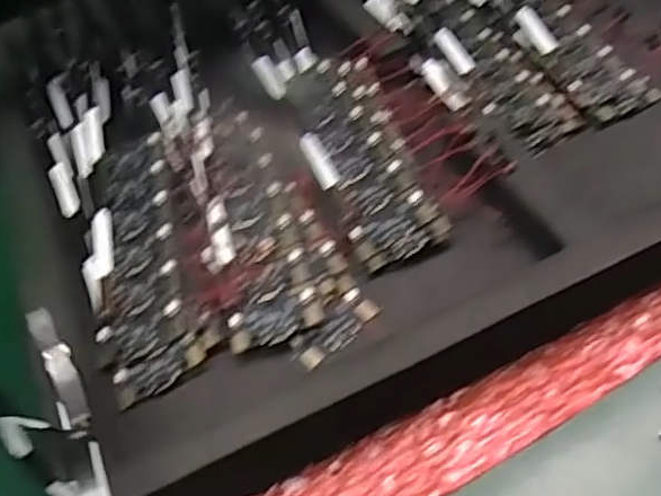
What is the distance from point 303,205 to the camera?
328 millimetres

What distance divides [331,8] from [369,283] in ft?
0.652

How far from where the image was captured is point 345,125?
351 millimetres

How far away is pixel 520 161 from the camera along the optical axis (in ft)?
1.009

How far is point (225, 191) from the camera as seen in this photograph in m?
0.335

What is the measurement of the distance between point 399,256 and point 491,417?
3.08 inches

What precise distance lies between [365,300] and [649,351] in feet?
0.387

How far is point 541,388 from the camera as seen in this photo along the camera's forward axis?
10.76 inches

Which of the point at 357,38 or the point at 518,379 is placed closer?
the point at 518,379

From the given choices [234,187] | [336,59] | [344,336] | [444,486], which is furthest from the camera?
[336,59]

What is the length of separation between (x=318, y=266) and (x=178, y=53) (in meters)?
0.190

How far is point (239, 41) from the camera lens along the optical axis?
0.416m

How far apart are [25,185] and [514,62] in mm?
264

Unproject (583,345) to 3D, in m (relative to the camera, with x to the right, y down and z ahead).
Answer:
(0.105, 0.040, 0.284)

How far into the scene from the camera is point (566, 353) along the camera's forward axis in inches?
11.14

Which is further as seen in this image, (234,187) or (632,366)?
(234,187)

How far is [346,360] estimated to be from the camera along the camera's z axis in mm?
276

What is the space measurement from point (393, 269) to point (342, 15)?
184mm

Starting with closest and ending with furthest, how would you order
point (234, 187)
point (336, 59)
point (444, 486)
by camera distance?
point (444, 486), point (234, 187), point (336, 59)

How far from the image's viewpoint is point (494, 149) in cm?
31.3

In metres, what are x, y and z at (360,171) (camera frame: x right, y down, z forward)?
(0.015, -0.036, 0.332)

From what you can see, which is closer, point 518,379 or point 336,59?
point 518,379

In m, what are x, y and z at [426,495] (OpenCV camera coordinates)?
(0.035, 0.091, 0.255)
